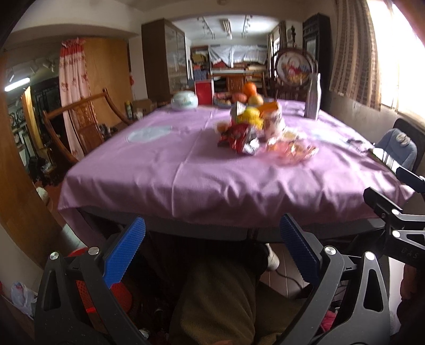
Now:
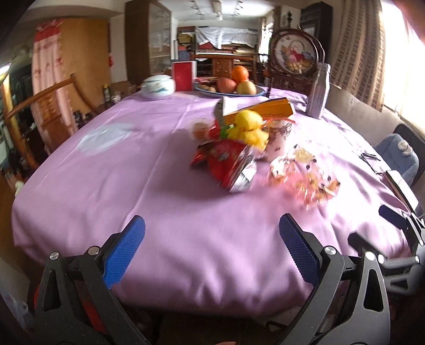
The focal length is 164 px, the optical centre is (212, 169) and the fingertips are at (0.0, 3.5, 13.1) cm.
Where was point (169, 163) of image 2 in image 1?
[203, 145]
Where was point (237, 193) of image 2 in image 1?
[246, 154]
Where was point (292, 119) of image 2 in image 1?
[279, 112]
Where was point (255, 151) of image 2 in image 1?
[256, 130]
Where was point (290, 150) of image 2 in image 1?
[280, 132]
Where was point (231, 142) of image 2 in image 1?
[241, 125]
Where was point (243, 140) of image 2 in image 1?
[248, 124]
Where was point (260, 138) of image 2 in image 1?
[258, 122]
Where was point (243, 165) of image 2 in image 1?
[249, 138]
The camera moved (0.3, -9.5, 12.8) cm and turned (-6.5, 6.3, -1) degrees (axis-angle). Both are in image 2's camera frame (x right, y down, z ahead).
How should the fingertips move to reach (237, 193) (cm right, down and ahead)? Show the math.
Match in image 1: (246, 154)
Lens distortion: small
Corrected for the turn = (246, 154) rotated by (6.5, -6.3, 1) degrees = (228, 136)
Disparity in y = 136 - 193 = -57 px
Pixels from centre = 136 - 169 = -33 px
Depth = (focal length * move down - pixels from centre * move ahead) / disparity = (164 * (-9.5) - (-33) * 12.8) / (-57) = (-1558 - (-422.4)) / (-57) = -1135.6 / (-57) = 19.9 cm
Right of the camera = (x - centre x) * depth / focal length = (237 - 212) * 19.9 / 164 = 3.0 cm
Down from the camera = (y - centre y) * depth / focal length = (193 - 169) * 19.9 / 164 = 2.9 cm
Offset = (right, down, depth) - fingertips = (3.0, 2.9, 19.9) - (0.0, 3.5, 13.1) = (3.0, -0.6, 6.8) cm
If I closed now, would that point be between the fingertips? no
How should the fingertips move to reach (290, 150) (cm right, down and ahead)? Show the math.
Match in image 1: (280, 132)
Lens distortion: too large to triangulate
Estimated depth: about 22.6 cm
Right of the camera: about 11.6 cm
Down from the camera: about -3.0 cm
Offset = (right, down, depth) - fingertips = (11.6, -3.0, 22.6) - (0.0, 3.5, 13.1) = (11.6, -6.5, 9.5) cm
If I closed now, would that point be between the fingertips? no
